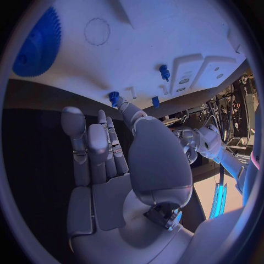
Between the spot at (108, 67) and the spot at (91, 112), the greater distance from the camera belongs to the spot at (91, 112).
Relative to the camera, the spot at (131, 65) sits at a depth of 9.0 cm.
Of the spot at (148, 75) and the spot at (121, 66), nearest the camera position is the spot at (121, 66).
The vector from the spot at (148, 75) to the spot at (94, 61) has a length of 9.0 cm.
